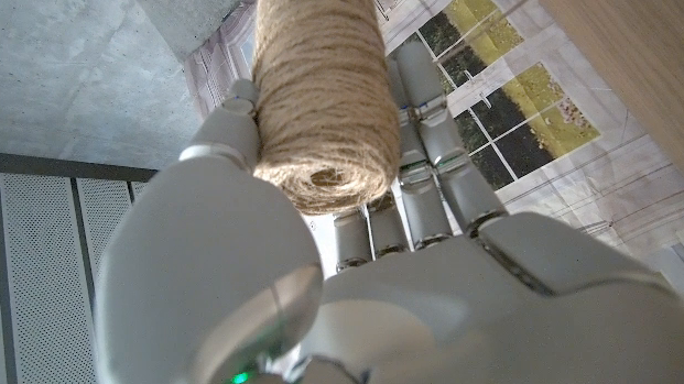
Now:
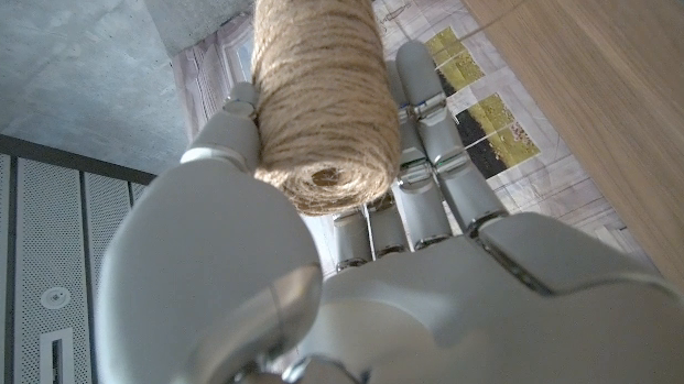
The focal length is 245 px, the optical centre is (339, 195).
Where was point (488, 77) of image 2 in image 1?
[528, 42]
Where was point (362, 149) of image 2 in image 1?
moved
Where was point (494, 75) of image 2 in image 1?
[536, 38]
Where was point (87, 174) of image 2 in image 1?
[133, 183]
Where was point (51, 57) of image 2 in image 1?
[78, 85]
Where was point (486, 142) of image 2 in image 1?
[526, 128]
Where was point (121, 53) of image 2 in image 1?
[137, 68]
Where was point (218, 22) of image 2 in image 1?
[219, 17]
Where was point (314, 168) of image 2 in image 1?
moved
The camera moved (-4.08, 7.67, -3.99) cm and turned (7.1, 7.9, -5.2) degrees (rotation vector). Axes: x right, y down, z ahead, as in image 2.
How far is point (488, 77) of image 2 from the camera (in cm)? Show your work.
In image 1: (528, 42)
Lens distortion: small, but non-square pixels can throw off triangulation
Depth by eye: about 53.8 cm
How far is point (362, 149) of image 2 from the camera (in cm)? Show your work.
In image 1: it moved, so can't triangulate
Depth by eye: about 8.6 cm
